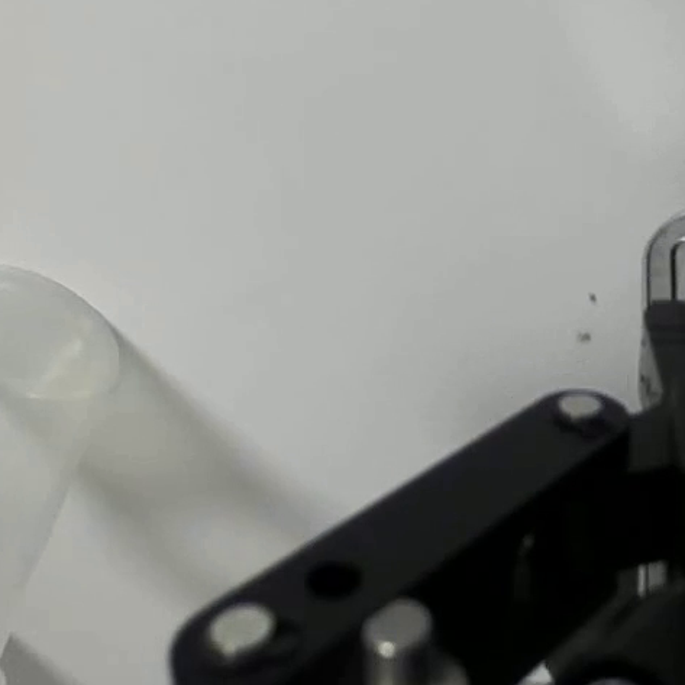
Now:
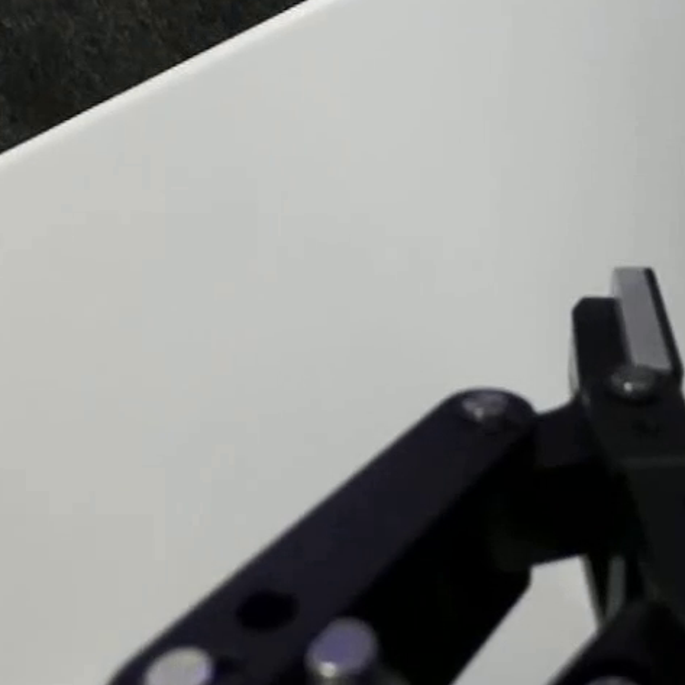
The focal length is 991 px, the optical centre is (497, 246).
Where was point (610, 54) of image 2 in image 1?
out of view
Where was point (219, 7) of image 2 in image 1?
out of view
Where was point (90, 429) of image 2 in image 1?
out of view
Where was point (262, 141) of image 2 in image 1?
out of view
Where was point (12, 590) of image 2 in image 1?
out of view
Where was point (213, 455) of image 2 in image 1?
out of view
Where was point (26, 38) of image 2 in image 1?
out of view
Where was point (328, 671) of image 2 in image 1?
on the gripper
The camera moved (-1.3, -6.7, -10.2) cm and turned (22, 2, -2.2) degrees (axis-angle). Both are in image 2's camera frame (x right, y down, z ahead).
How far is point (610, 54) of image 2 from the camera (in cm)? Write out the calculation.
Same point in image 1: out of view, so can't triangulate
Estimated depth ≈ 30.5 cm
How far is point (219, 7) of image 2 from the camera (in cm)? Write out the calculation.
Same point in image 1: out of view, so can't triangulate
Estimated depth ≈ 122.2 cm
